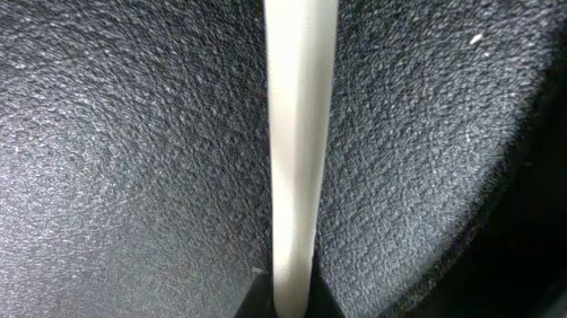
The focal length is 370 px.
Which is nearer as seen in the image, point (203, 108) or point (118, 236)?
point (203, 108)

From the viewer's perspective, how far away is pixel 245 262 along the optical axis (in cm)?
9.5

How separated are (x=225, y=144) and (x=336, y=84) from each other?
25 millimetres

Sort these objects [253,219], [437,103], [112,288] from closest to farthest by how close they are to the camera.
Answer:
[437,103] → [253,219] → [112,288]

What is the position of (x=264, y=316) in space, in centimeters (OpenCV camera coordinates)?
(-0.4, 3.0, 7.0)

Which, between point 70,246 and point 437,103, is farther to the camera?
point 70,246

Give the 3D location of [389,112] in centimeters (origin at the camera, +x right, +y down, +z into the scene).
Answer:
(1.9, -0.8, 6.6)

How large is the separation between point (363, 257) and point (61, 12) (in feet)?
0.26

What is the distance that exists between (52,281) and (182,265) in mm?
42

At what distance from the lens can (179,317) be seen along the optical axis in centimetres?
11.1

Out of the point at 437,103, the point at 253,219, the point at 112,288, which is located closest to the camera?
the point at 437,103

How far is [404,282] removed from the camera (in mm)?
93

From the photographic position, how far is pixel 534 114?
66mm

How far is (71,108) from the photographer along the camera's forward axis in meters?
0.07

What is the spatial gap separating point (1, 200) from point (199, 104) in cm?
6.0

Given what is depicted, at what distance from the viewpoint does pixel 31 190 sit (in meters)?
0.09

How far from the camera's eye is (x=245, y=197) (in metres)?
0.08

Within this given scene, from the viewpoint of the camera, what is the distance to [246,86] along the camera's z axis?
6.8 cm

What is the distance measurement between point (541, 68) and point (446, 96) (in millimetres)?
16

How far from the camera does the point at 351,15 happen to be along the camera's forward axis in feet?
0.20

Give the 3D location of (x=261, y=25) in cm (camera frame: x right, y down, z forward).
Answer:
(-0.4, -2.3, 6.3)

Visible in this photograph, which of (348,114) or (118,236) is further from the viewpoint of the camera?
(118,236)

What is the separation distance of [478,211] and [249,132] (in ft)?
0.17
